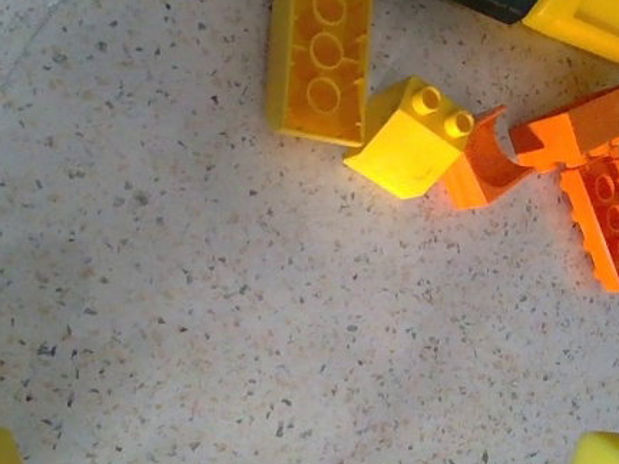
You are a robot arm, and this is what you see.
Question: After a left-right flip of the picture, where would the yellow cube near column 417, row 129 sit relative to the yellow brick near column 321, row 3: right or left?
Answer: Left.

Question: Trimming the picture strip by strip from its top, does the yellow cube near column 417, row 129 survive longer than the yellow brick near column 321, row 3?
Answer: Yes.

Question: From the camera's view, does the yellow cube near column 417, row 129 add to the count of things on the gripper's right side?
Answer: Yes.

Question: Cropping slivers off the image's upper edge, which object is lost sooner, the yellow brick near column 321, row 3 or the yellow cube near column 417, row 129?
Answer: The yellow brick.

